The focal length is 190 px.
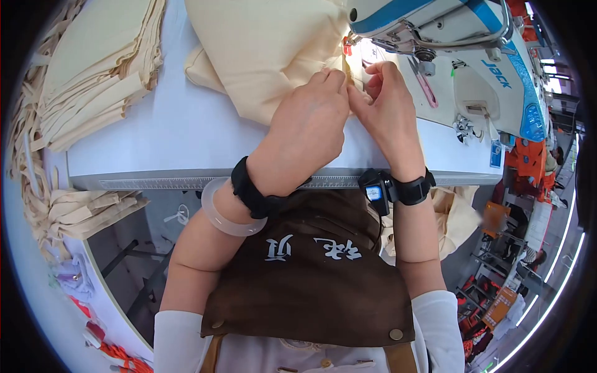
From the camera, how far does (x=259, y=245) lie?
27.8 cm

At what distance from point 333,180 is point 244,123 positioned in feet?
0.489

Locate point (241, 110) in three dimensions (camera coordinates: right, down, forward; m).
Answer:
(-0.058, -0.075, 0.181)

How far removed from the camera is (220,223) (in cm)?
18.0

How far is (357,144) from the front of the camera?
0.855 feet

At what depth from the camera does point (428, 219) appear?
0.229m

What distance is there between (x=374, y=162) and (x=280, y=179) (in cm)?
17.2

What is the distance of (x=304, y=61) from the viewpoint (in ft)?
0.678

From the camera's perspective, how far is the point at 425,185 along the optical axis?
19.8 cm

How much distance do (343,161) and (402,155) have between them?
0.299ft

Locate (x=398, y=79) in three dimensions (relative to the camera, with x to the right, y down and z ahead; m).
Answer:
(0.120, -0.124, 0.180)

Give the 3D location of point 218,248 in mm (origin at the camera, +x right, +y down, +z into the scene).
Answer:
(-91, 75, 200)

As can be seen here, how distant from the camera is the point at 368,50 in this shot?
0.221m

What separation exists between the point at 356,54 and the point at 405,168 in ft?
0.585

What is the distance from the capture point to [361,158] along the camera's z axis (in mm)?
266

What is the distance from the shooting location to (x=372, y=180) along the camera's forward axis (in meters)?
0.221
